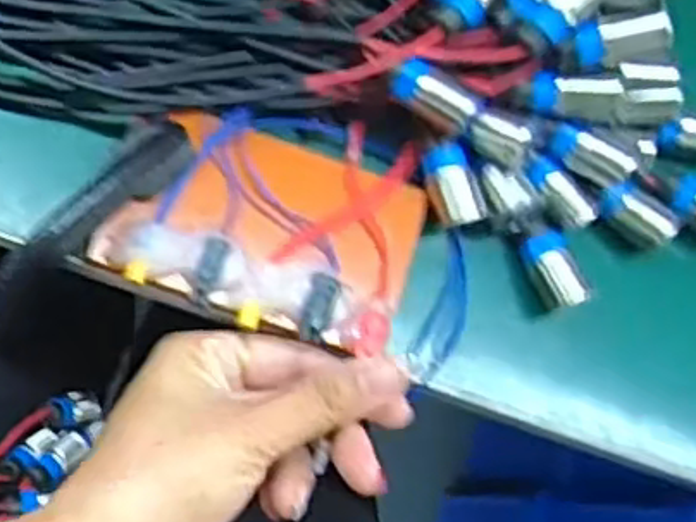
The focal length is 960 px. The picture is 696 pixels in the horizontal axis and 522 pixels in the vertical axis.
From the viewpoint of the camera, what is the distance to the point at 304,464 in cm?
36.4

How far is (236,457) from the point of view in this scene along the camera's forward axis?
0.325 m

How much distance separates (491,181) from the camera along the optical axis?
1.296ft

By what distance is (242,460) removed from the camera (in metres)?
0.327

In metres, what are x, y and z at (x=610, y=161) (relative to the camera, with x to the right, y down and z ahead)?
(0.091, -0.036, 0.393)

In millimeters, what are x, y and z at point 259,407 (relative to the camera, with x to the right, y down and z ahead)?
(-32, 51, 332)

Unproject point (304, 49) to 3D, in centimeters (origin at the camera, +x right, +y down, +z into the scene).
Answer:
(-2.0, -7.9, 37.4)

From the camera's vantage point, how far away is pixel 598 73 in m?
0.378

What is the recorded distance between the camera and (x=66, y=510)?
312mm

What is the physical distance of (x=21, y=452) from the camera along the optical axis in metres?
0.459

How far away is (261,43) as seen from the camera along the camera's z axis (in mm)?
373

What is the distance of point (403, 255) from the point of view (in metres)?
0.388
